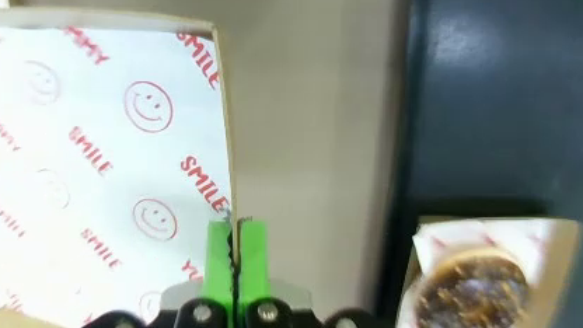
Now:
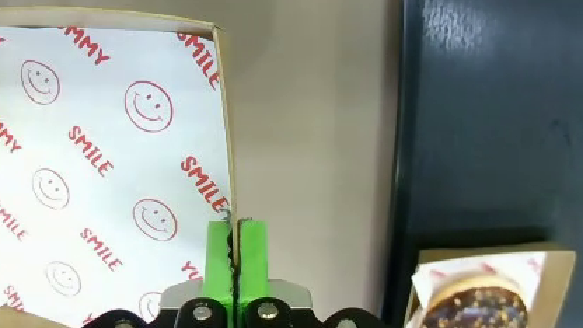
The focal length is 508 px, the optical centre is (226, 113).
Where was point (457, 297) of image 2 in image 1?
[458, 266]
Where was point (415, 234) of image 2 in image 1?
[416, 200]
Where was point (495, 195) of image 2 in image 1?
[498, 163]
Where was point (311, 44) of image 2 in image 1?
out of view
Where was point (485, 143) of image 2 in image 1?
[489, 107]
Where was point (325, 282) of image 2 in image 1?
[321, 250]
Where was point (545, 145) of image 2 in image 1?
[549, 113]
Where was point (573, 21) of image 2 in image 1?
out of view
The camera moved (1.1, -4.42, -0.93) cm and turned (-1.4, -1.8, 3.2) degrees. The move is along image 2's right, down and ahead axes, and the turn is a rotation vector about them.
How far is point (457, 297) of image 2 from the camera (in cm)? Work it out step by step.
Match in image 1: (458, 266)
Lens distortion: too large to triangulate
Depth ≈ 33.8 cm
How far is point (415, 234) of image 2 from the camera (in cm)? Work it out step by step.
Match in image 1: (416, 200)
Lens distortion: too large to triangulate
Depth ≈ 35.8 cm
